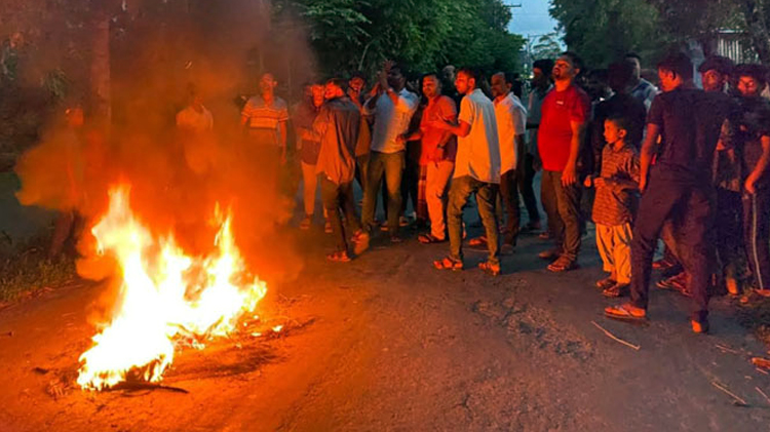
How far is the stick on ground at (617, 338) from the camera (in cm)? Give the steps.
Opposite edges: (590, 323), (639, 349)
Actual size ~ 42.9 cm
Size in the image = sqrt((639 - 590)**2 + (349 - 323)**2) = 55 px
Focal length ~ 670 px
Depth = focal length * actual size / size in the image = 670 * 42.9 / 55 = 522.6 cm
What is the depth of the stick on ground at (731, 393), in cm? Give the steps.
Opposite edges: (711, 380), (746, 406)
Actual size ~ 26.7 cm
Size in the image = sqrt((746 - 711)**2 + (406 - 380)**2) = 44 px
Depth = focal length * actual size / size in the image = 670 * 26.7 / 44 = 406.6 cm
